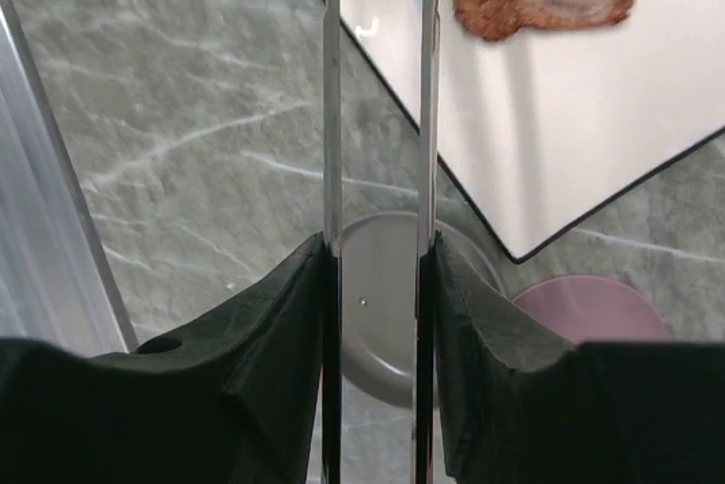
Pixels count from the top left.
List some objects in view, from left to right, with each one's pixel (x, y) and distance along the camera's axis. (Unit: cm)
1. gray round lid: [379, 252], 30.2 cm
2. pink round lid: [580, 309], 30.1 cm

